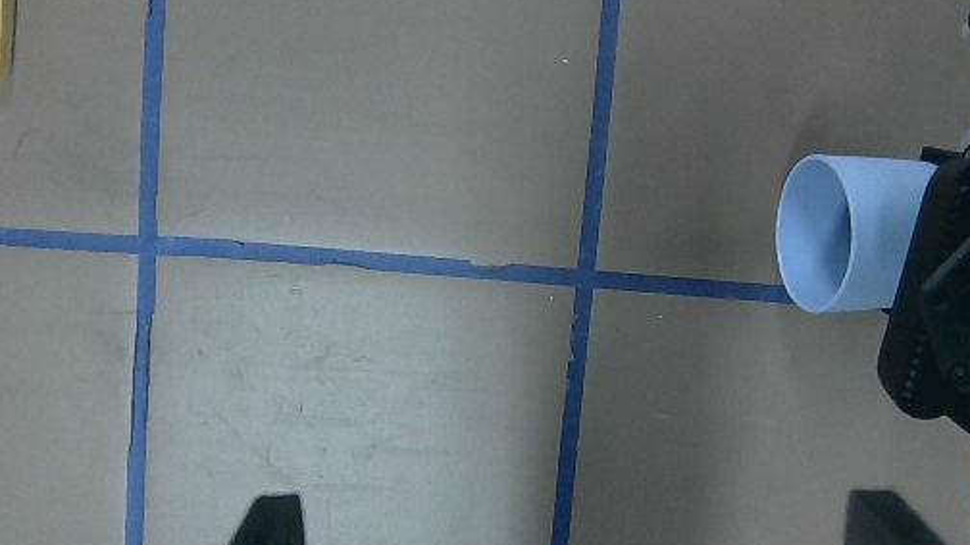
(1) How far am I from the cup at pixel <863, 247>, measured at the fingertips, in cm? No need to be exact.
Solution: 30
